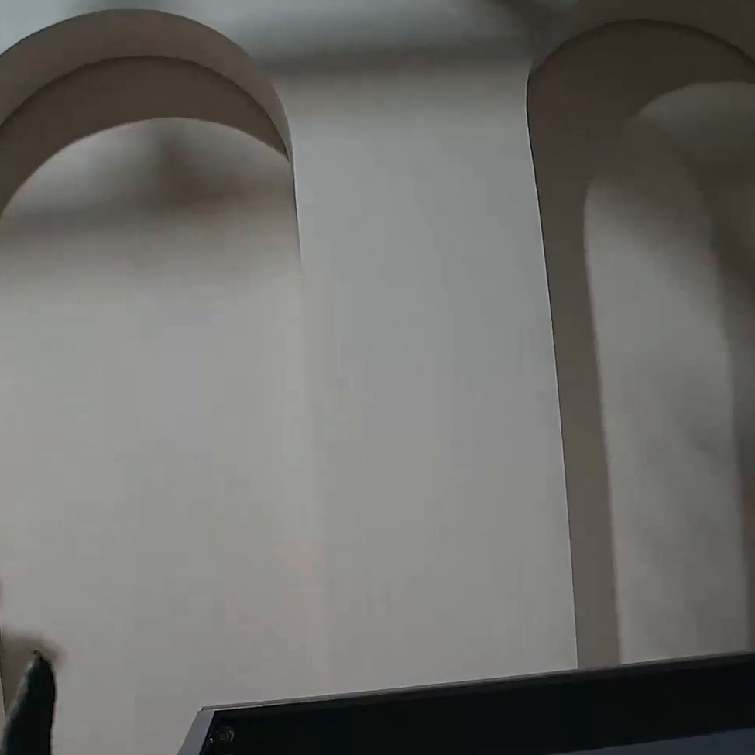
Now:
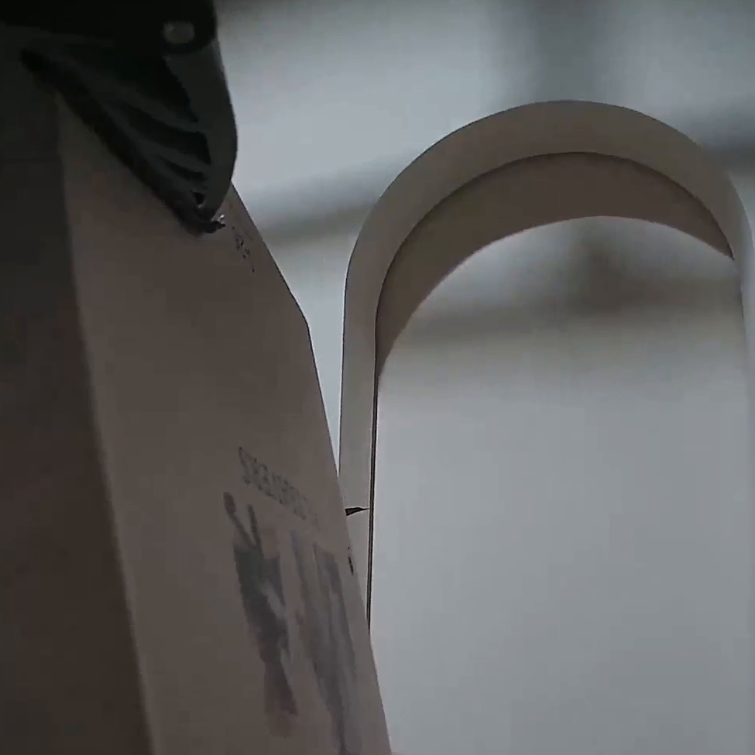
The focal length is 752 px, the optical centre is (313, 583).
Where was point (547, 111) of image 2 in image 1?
[118, 18]
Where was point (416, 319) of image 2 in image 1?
[6, 215]
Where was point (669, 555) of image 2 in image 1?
[246, 428]
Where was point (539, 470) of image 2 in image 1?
[130, 359]
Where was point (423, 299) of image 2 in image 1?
[12, 196]
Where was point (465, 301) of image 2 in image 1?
[51, 199]
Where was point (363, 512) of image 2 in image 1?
out of view
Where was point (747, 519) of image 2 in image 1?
[307, 392]
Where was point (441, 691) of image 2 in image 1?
[63, 570]
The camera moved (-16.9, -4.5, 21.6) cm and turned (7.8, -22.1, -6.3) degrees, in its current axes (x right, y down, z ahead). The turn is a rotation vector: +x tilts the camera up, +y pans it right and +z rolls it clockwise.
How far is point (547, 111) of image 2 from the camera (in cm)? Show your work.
Same point in image 1: (118, 18)
Lens distortion: too large to triangulate
Depth ≈ 148.7 cm
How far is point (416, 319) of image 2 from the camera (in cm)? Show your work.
Same point in image 1: (6, 215)
Lens distortion: too large to triangulate
Depth ≈ 173.5 cm
